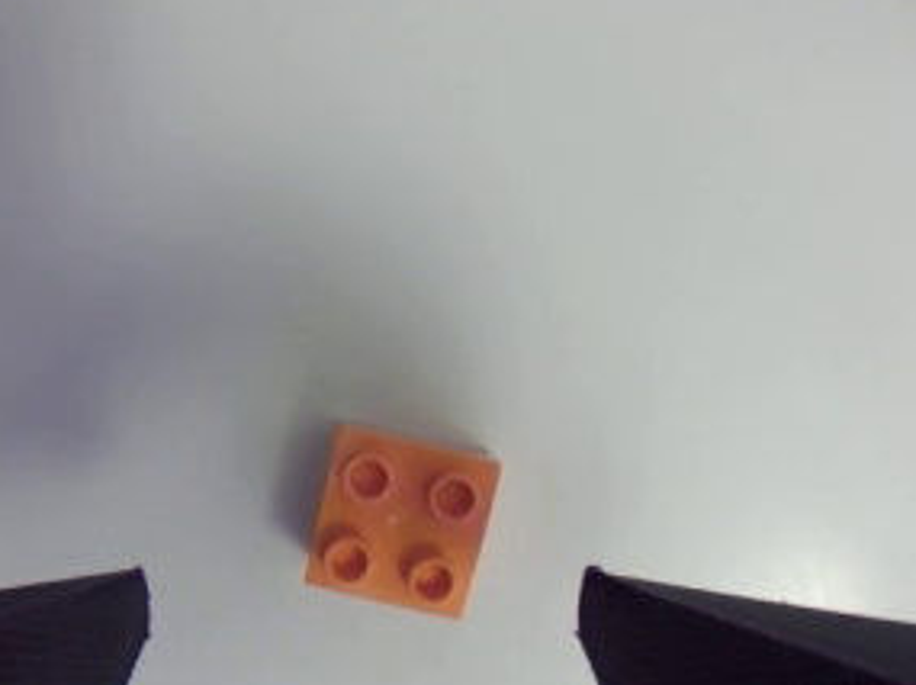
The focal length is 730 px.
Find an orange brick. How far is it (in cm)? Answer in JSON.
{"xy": [403, 516], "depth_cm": 13.5}
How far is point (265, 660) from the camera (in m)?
0.158
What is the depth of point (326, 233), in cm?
15.5
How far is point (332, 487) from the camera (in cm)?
13.7
